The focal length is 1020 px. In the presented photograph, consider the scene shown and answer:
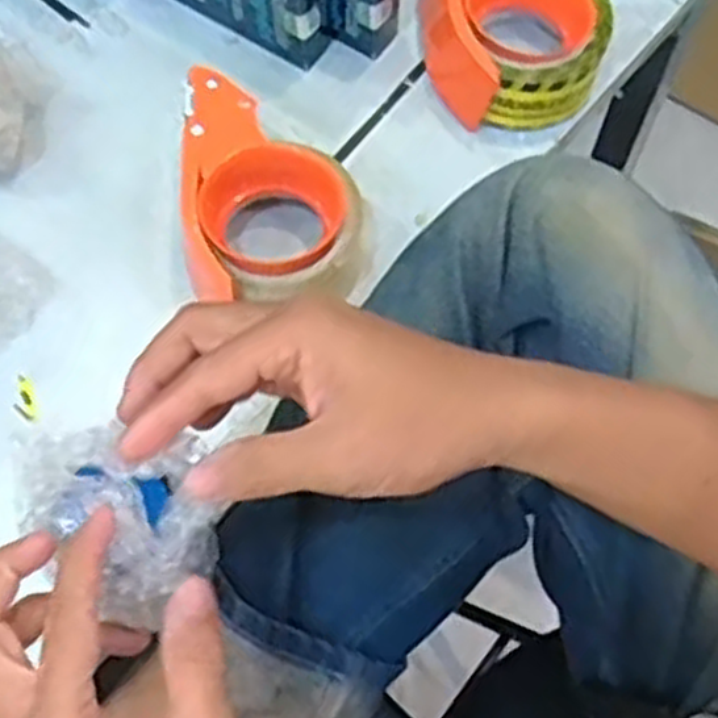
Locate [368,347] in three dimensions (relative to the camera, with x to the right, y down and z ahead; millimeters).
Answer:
(4, -4, 388)

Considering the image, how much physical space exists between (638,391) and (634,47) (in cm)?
36.4

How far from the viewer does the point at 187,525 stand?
0.391 metres

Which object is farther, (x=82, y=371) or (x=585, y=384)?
(x=82, y=371)

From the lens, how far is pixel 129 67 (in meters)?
0.671

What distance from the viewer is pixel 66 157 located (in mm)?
645

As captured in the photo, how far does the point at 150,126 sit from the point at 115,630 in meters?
0.337

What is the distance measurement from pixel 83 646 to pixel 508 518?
0.801 ft

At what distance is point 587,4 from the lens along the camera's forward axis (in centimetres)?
63.2

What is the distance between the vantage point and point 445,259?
532 mm

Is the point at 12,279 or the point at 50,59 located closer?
the point at 12,279

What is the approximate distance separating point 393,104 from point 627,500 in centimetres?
35.1

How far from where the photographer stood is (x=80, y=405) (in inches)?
23.16

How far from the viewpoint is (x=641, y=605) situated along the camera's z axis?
0.520 m

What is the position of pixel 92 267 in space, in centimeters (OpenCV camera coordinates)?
(-15.8, -5.4, 61.6)

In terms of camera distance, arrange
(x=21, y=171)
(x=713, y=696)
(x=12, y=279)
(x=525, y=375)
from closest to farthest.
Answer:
(x=525, y=375) → (x=713, y=696) → (x=12, y=279) → (x=21, y=171)

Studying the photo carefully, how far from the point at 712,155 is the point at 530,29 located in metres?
0.907

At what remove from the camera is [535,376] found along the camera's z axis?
15.82 inches

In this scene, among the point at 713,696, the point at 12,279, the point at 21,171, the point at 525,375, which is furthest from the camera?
the point at 21,171

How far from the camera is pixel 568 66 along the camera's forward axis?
614 millimetres

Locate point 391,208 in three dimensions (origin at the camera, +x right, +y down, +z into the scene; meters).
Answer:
(0.020, -0.093, 0.633)

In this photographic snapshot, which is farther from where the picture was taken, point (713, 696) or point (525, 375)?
point (713, 696)

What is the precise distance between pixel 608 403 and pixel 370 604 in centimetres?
19.6
